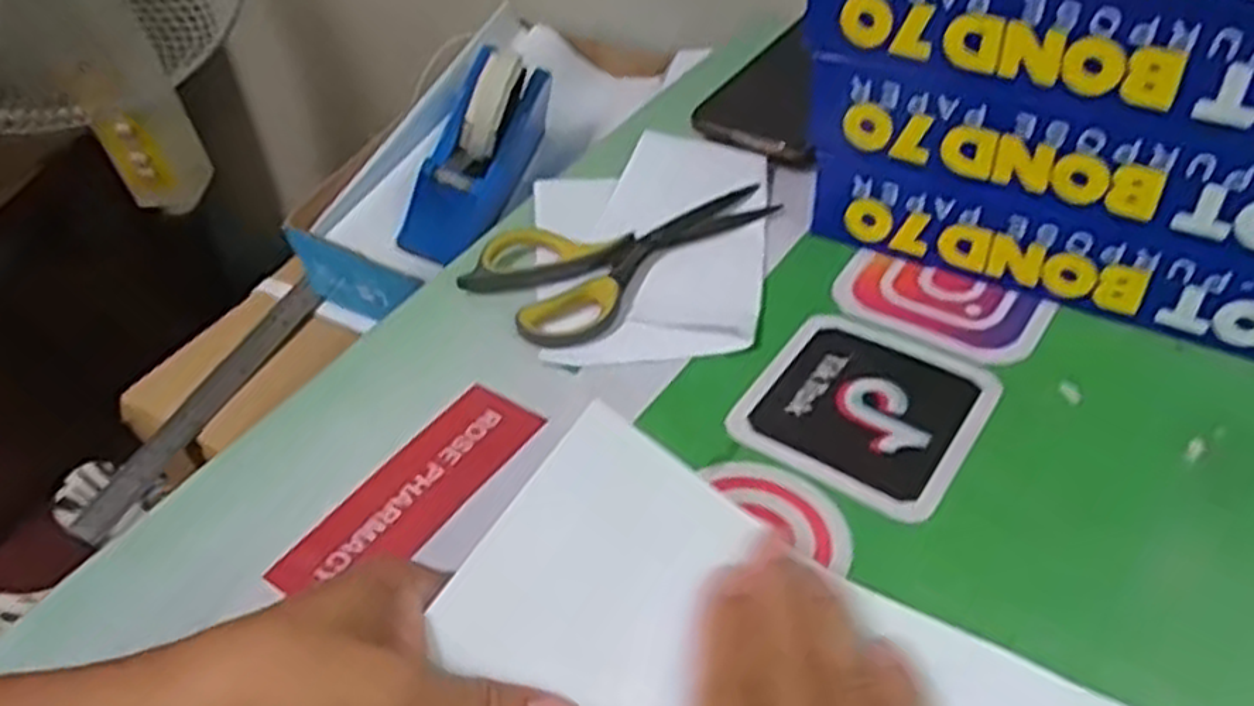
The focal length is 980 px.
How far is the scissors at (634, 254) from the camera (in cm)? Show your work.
Edge pixels: (476, 264), (781, 209)
Real size across the line of sight ≈ 16.3 cm
Size in the image = √((781 − 476)² + (264 − 209)²) = 310 px
Depth = focal length × real size / size in the image = 980 × 16.3 / 310 = 51.5 cm
